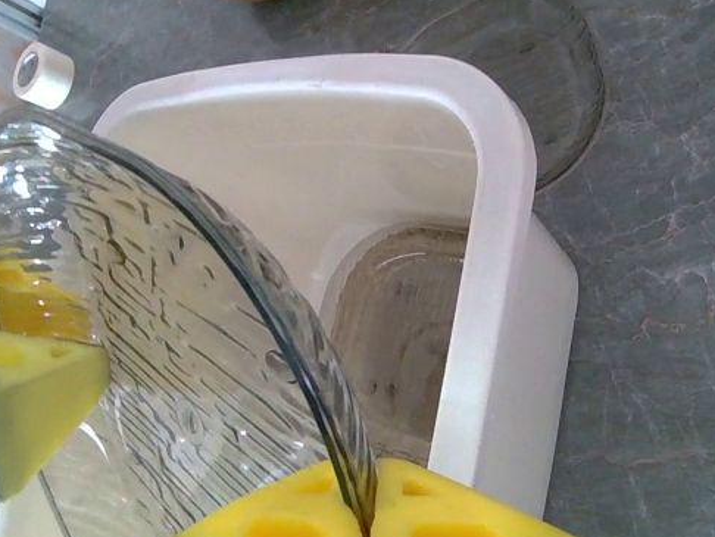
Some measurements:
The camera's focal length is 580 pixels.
Query: Is the point at column 239, row 19 at less than 100 cm from the camera?
Result: Yep
Query: Please report the distance between the lens and the point at column 116, row 397. Give it in centimetres.
Result: About 16.6 cm
Query: At what distance from the camera does the point at column 377, row 78 appear (centimetres)?
Result: About 19.5 cm
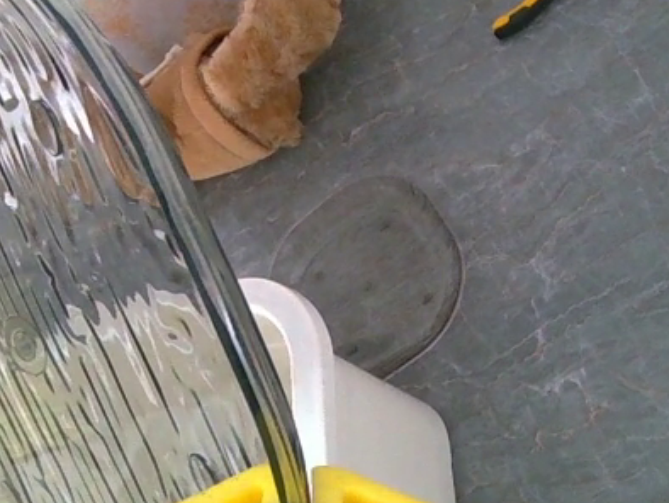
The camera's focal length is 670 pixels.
Query: Is the point at column 656, row 107 at less than 18 cm from the camera?
Result: Nope
Query: Please report the distance between the lens and the point at column 457, row 354. Give it in centimetres.
Result: About 41.1 cm
Query: At what distance from the camera does the point at column 354, row 189 appear (centimetres)?
Result: About 49.7 cm
